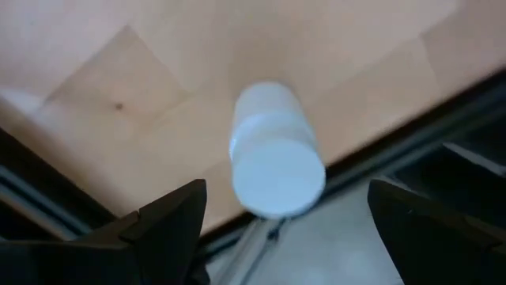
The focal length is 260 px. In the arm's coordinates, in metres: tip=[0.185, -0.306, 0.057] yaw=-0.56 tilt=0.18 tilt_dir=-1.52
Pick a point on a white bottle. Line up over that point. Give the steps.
White bottle: at (277, 154)
Where the gripper would land: (279, 189)
Gap right in the image ~ -0.002 m
Gap up in the image ~ 0.021 m
Image right, in the arm's axes = (cos(yaw), sin(yaw)) = (cos(-0.56), sin(-0.56)) = (0.847, -0.531)
Image up, in the arm's axes = (-sin(yaw), cos(yaw)) = (0.531, 0.847)
Move = gap right * image right + gap up * image up = -0.002 * (0.847, -0.531) + 0.021 * (0.531, 0.847) = (0.009, 0.019) m
New position = tip + move = (0.185, -0.306) + (0.009, 0.019) = (0.194, -0.287) m
Distance to move = sqrt(0.009**2 + 0.019**2) = 0.021 m
Already lined up (within 0.02 m)? 0.021 >= 0.02, so no
